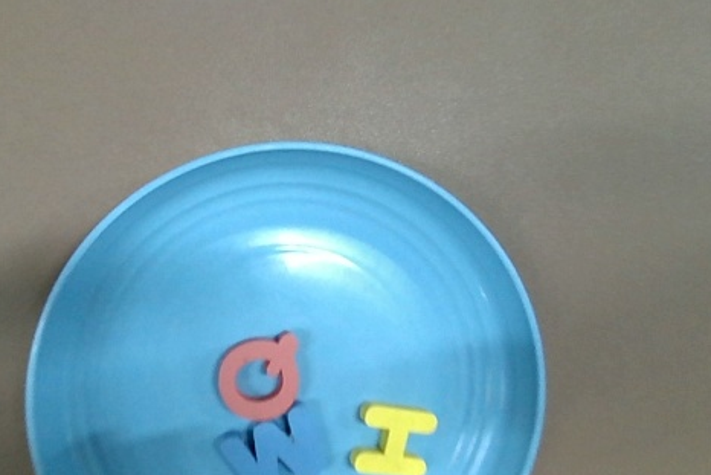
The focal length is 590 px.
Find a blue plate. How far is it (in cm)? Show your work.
Pixel: (321, 242)
Edges: (34, 345), (541, 365)
Span in the image = sqrt((541 - 34)**2 + (365 - 345)**2) = 507 px
Actual span ~ 19.1 cm
Depth = focal length * actual span / span in the image = 590 * 19.1 / 507 = 22.2 cm
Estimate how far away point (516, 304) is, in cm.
22.8
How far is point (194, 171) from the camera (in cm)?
21.1
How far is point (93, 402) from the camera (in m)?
0.229
